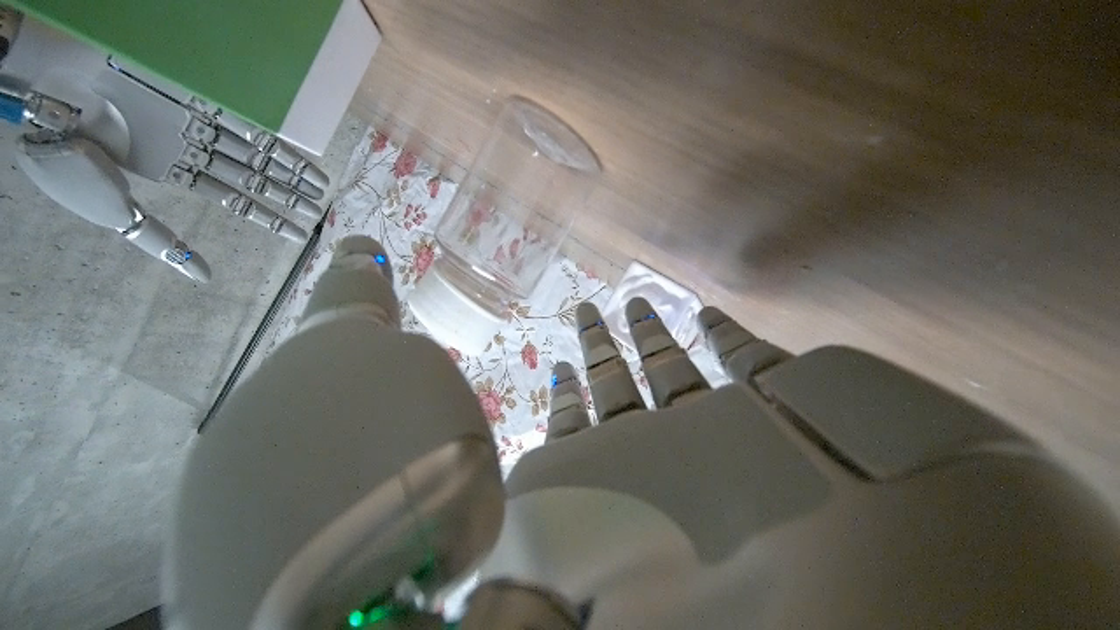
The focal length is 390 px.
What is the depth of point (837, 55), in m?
0.05
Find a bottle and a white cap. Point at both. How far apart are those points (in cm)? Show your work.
Bottle: pixel (531, 181), depth ≈ 14.5 cm
White cap: pixel (452, 315), depth ≈ 14.5 cm
Difference in the image plane ≈ 5.5 cm
Depth difference = 14.5 - 14.5 = 0.0 cm
Total distance = sqrt(difference in the image plane^2 + depth difference^2) = sqrt(5.5^2 + 0.0^2) = 5.5 cm
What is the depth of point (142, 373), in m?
0.87
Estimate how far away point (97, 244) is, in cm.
70.3
